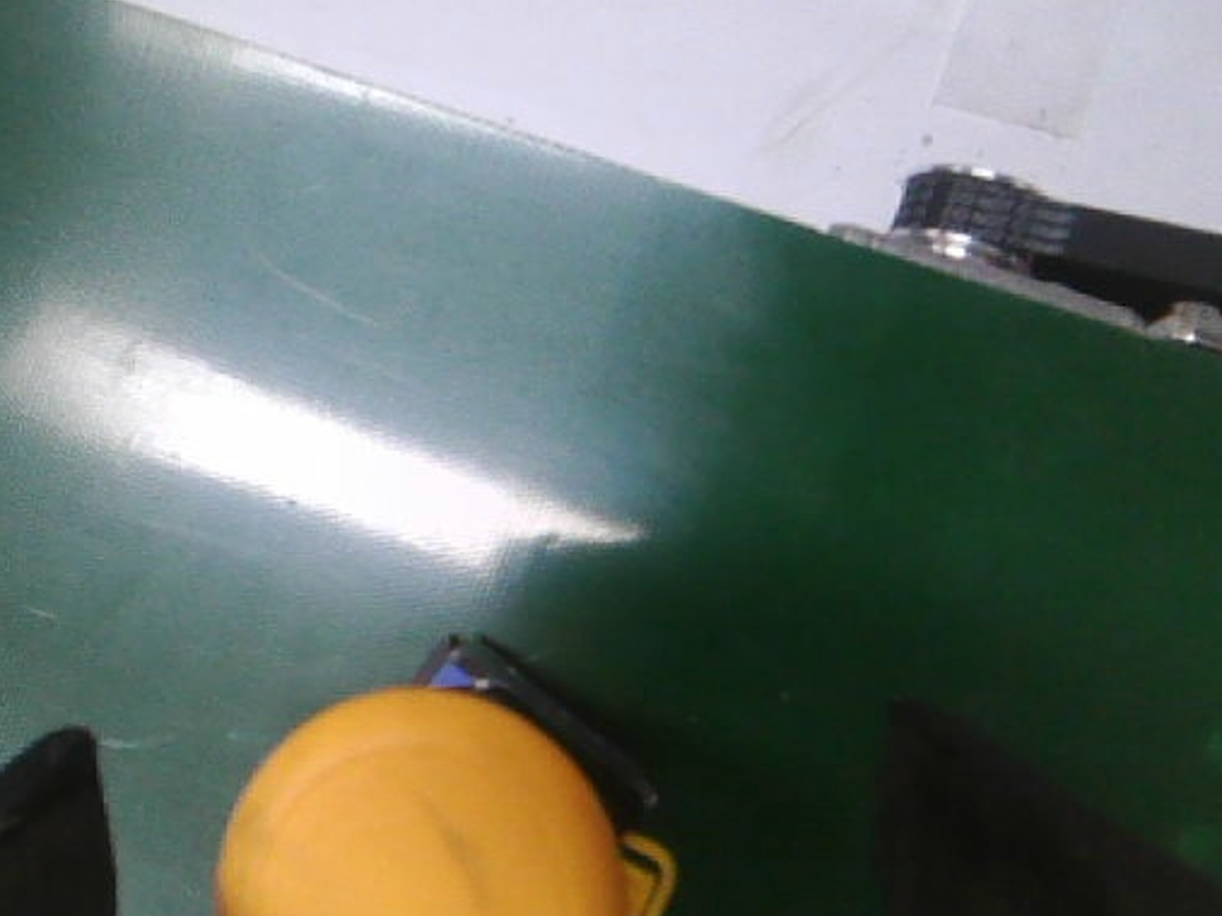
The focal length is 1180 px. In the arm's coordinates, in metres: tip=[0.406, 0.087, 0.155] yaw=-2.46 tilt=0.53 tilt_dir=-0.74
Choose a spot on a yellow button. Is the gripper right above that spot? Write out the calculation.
Yellow button: at (423, 885)
Spot straight below the gripper: (512, 810)
Gap right in the picture ≈ -0.009 m
Gap up in the picture ≈ -0.007 m
Picture right, in the arm's axes = (cos(yaw), sin(yaw)) = (cos(-2.46), sin(-2.46)) = (-0.777, -0.630)
Picture up, in the arm's axes = (-sin(yaw), cos(yaw)) = (0.630, -0.777)
Move = gap right · picture right + gap up · picture up = -0.009 · (-0.777, -0.630) + (-0.007) · (0.630, -0.777) = (0.003, 0.011) m
Goal = tip + move = (0.406, 0.087) + (0.003, 0.011) = (0.409, 0.098) m
Distance to move = √(0.003² + 0.011²) = 0.011 m
Lined up (within 0.02 m)? 0.011 < 0.02, so yes
